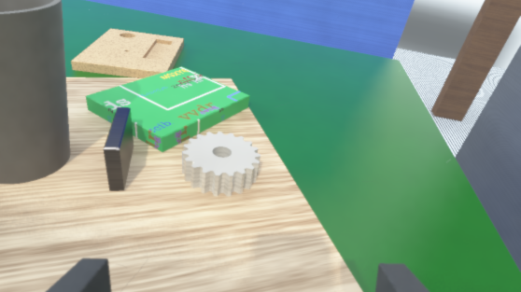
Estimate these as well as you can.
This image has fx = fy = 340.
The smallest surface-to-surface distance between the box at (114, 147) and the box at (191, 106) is 0.9 cm.
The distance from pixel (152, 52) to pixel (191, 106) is 16.3 cm.
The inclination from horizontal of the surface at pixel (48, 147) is 83°.
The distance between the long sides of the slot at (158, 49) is 2.1 cm.
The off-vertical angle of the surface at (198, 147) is 90°.
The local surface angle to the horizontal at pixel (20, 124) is 83°.
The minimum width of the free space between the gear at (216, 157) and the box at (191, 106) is 1.9 cm.
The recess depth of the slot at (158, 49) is 0.5 cm.
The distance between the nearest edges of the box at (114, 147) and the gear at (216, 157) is 3.7 cm.
